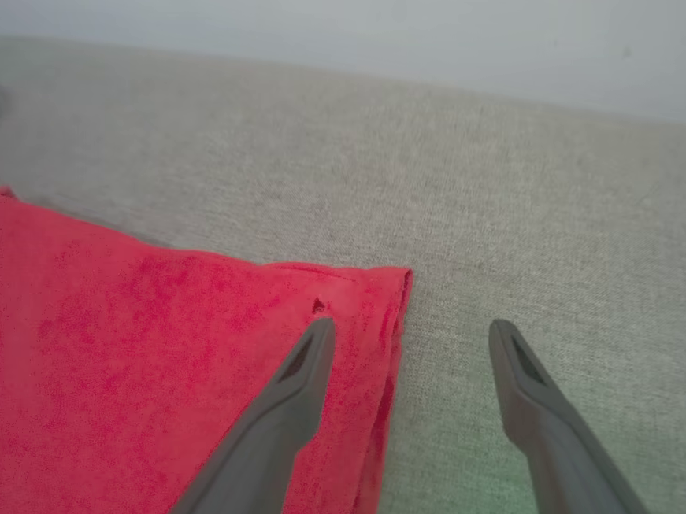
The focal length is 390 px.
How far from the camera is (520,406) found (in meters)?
0.077

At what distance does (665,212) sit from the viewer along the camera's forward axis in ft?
0.554

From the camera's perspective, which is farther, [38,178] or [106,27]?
[106,27]

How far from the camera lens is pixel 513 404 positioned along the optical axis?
3.14 inches

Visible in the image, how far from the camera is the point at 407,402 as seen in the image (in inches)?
5.20

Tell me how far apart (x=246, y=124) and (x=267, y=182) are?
0.054 m

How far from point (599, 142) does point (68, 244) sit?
0.881ft

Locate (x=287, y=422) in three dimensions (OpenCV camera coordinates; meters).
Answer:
(-0.011, 0.033, 0.078)

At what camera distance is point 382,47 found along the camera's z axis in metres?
0.426

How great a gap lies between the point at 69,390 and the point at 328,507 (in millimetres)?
102

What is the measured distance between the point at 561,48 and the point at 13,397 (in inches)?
18.10

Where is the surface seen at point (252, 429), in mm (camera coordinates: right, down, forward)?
(-17, 32, 74)

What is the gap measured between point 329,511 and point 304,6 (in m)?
0.453

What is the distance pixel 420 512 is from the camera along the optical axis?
0.372ft

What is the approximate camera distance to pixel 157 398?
143mm

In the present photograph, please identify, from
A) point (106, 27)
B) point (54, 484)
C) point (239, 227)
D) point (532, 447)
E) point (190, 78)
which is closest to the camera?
point (532, 447)

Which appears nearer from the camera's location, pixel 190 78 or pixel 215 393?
pixel 215 393

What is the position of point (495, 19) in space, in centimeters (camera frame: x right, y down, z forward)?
(14.3, -22.3, 36.3)

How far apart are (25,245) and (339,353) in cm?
14.6

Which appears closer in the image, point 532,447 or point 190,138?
point 532,447

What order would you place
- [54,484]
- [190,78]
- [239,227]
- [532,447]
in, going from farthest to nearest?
[190,78] > [239,227] > [54,484] > [532,447]

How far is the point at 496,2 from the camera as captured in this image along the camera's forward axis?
352 mm

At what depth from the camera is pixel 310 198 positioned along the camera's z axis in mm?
195
